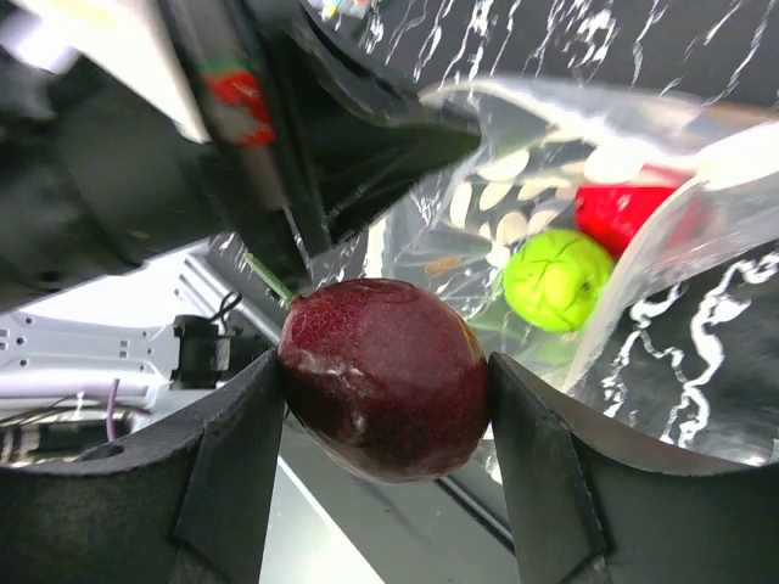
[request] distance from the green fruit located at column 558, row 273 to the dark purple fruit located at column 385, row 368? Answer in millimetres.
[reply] about 200 millimetres
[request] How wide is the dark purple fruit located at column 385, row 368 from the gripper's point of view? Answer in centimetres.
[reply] about 5.6 centimetres
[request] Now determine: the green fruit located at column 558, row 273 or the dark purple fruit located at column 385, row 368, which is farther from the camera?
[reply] the green fruit
